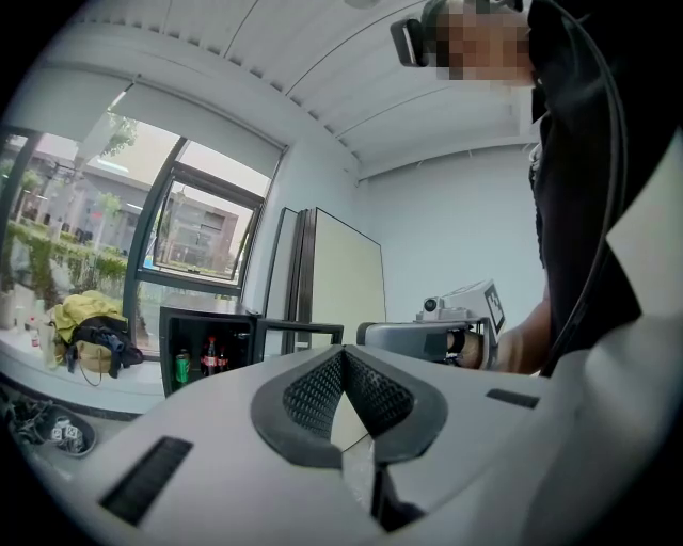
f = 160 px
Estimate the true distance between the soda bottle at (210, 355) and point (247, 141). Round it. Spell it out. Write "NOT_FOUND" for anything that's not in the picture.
one hundred seventy centimetres
